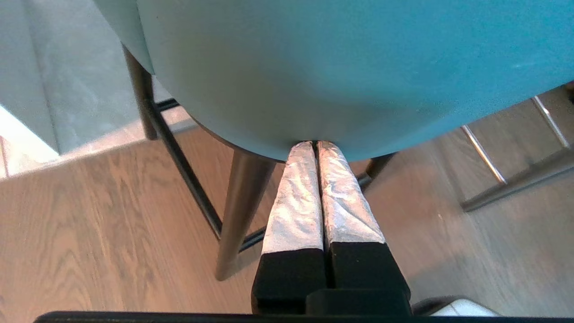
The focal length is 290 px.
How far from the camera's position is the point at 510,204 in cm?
91.5

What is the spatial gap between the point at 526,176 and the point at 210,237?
2.406 ft

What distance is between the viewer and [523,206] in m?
0.924

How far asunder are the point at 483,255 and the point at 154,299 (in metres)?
0.863

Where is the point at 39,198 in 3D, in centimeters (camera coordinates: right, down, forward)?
(-53.3, 7.1, 62.2)

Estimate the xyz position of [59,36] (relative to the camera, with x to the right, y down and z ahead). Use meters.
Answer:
(-0.624, -0.354, 0.792)

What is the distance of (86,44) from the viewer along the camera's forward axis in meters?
0.801

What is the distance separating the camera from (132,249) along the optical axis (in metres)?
0.631

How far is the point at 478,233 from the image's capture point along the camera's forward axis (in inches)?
33.57

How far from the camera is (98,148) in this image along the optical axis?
2.280ft

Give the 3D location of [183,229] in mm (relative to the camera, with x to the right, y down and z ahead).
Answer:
(-240, 148, 672)

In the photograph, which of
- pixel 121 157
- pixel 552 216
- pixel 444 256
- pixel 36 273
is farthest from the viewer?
pixel 552 216

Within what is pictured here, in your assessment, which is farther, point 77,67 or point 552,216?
point 552,216

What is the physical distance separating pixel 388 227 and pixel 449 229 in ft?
0.626

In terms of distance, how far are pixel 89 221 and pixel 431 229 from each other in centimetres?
86.6

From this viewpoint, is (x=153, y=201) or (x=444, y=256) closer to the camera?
(x=153, y=201)

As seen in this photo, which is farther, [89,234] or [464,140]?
[464,140]

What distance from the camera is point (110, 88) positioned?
2.509 ft

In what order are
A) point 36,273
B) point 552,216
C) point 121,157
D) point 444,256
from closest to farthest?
point 36,273
point 121,157
point 444,256
point 552,216

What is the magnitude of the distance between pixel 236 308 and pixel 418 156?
2.261 feet

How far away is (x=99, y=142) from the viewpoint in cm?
70.1

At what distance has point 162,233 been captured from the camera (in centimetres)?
65.7

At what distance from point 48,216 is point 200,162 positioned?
1.098ft
